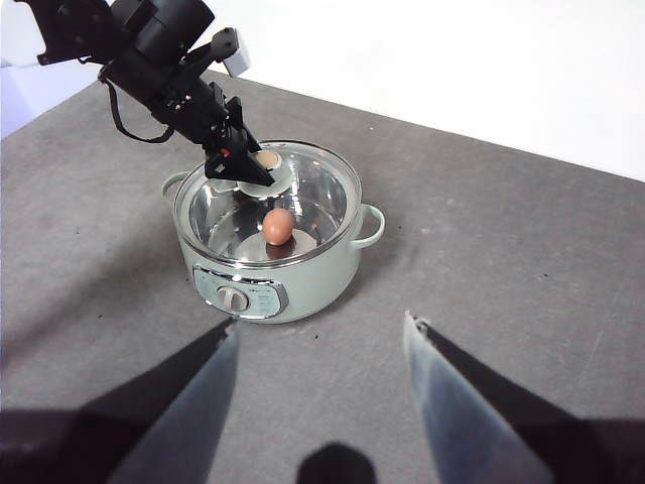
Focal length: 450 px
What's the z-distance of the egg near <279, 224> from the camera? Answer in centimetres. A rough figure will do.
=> ~62 centimetres
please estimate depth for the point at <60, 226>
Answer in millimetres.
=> ~730 millimetres
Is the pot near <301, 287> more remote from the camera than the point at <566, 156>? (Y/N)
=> N
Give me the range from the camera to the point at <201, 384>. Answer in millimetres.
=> ~95 millimetres
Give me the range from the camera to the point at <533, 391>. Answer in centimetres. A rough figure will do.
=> ~54 centimetres
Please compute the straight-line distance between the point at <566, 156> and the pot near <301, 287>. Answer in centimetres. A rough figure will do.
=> ~58 centimetres
